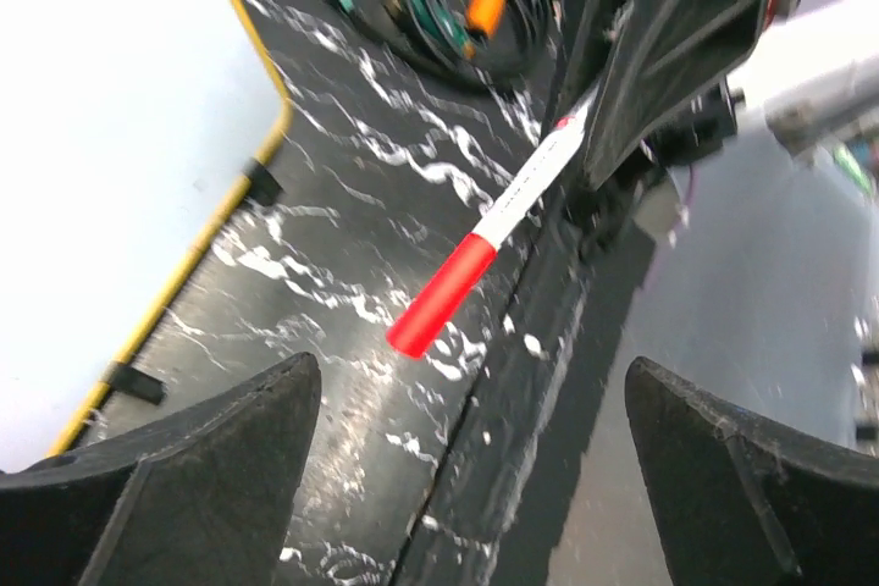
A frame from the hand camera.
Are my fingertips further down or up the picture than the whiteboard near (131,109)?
down
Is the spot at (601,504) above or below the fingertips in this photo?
below
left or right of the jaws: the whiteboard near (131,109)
left
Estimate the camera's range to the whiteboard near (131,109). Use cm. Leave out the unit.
26.6
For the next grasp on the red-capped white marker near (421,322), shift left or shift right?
left
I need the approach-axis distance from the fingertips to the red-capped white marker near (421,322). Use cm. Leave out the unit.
1.1
